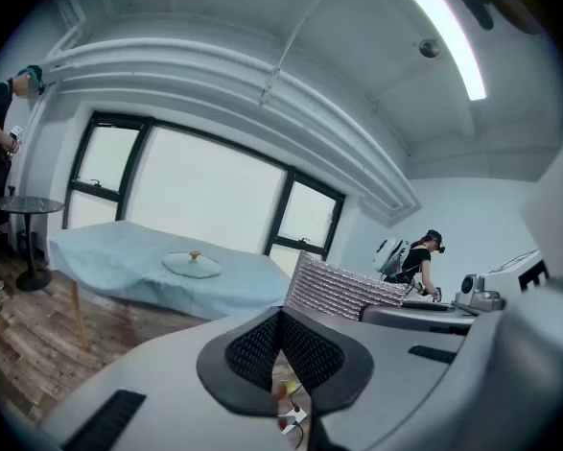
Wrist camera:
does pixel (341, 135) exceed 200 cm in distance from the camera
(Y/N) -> N.
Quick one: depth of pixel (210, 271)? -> 66.6 cm.
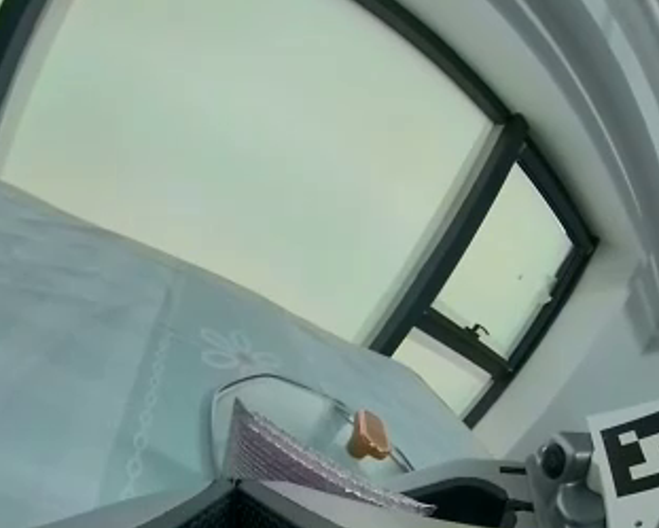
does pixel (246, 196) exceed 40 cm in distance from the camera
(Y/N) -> Y.
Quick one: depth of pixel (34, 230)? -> 39.0 cm.
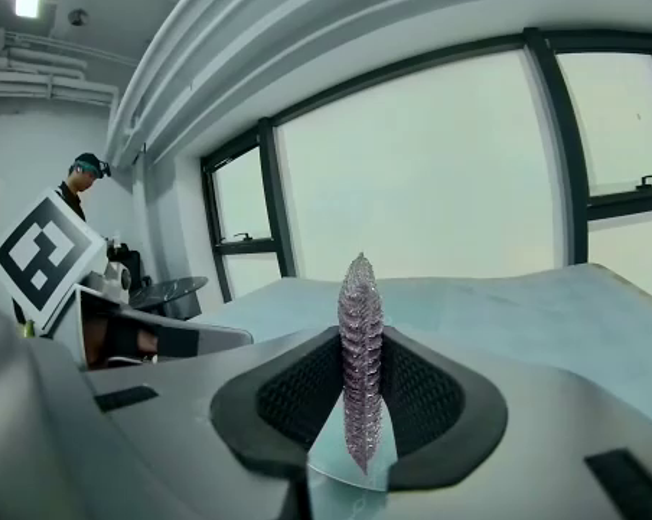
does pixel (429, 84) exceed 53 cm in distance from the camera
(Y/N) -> Y.
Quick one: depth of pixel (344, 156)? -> 117.9 cm.
